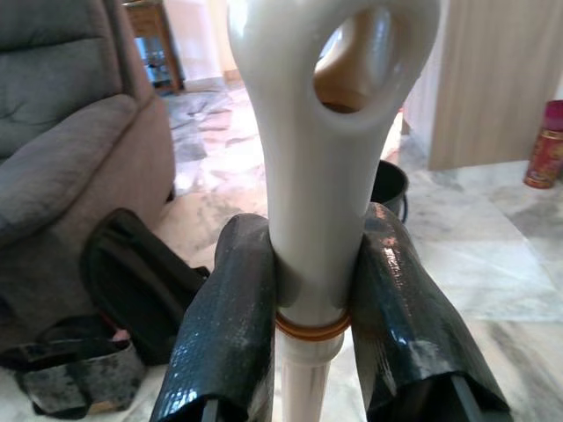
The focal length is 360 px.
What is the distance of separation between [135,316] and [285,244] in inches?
36.19

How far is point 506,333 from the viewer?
89.3 cm

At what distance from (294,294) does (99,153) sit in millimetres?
976

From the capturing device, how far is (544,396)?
2.541ft

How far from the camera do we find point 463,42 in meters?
1.240

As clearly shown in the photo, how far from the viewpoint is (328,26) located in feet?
0.254

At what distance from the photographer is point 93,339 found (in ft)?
2.823

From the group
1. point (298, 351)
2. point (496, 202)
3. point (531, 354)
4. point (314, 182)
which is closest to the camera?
point (314, 182)

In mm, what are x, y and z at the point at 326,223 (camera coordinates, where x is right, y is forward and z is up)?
(8, 70, -3)

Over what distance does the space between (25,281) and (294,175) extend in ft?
3.235

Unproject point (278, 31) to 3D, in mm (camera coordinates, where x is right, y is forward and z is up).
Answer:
(-1, 75, 37)

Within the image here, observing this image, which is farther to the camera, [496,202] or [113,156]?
[496,202]

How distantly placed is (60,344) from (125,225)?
0.319m

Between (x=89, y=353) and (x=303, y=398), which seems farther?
(x=89, y=353)

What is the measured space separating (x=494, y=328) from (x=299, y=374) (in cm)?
98.2

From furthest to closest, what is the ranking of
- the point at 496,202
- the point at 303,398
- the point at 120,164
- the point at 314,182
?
the point at 496,202 > the point at 120,164 > the point at 303,398 > the point at 314,182

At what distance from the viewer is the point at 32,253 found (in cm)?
80.9

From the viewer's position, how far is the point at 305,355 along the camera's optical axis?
0.100 metres

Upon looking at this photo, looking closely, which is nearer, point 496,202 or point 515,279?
point 515,279

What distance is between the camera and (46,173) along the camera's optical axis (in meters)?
0.824

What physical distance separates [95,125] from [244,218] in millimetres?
1028

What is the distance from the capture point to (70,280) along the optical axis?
0.832 m

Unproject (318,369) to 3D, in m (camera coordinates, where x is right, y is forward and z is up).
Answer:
(0.011, 0.115, -0.051)
